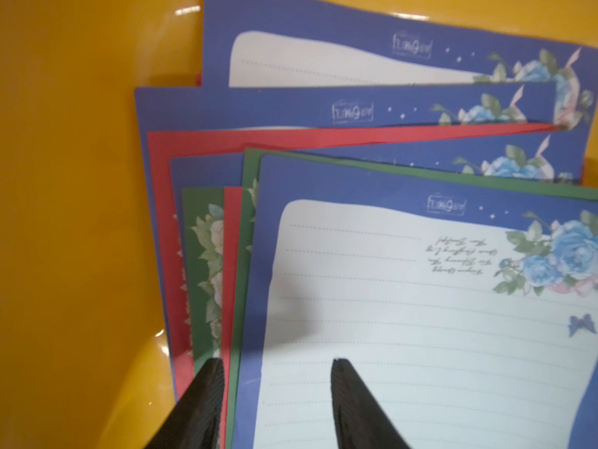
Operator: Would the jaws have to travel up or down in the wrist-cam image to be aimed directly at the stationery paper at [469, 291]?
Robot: Up.
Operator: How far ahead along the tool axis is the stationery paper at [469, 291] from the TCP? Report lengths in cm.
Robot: 2.4 cm more.
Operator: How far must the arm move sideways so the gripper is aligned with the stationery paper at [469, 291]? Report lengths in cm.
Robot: 8.3 cm right.
